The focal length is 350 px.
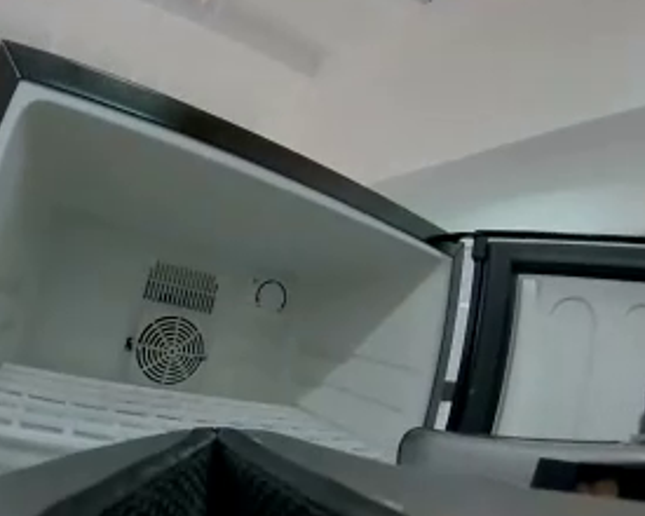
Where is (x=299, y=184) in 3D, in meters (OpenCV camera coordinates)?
(-0.015, -0.049, 0.235)

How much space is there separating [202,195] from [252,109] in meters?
3.59

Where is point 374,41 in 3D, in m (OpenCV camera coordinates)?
(0.530, -1.879, 2.920)

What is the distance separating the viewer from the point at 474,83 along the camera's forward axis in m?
2.10

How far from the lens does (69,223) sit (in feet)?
0.97

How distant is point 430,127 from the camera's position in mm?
2313

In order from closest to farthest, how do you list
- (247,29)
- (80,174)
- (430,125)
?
(80,174)
(430,125)
(247,29)

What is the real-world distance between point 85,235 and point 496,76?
7.789ft

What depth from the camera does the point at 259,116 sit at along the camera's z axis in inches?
138.31

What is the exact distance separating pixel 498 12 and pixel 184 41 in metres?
2.64

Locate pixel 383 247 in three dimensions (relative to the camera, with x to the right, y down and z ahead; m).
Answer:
(0.053, -0.009, 0.316)

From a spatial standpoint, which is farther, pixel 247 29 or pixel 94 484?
pixel 247 29

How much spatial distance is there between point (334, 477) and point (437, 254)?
280 mm

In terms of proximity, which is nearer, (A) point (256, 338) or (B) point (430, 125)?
(A) point (256, 338)

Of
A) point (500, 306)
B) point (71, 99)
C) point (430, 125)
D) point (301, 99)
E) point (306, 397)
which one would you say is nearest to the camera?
point (71, 99)

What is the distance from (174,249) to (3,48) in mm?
272

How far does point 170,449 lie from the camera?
0.266 feet

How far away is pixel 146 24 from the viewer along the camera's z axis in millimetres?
2687

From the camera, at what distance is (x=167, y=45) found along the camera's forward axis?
9.404 feet

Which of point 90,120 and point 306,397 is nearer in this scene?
point 90,120

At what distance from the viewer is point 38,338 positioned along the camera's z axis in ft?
0.90

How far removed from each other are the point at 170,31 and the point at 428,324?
3.63 m

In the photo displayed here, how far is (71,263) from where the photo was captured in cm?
29.9
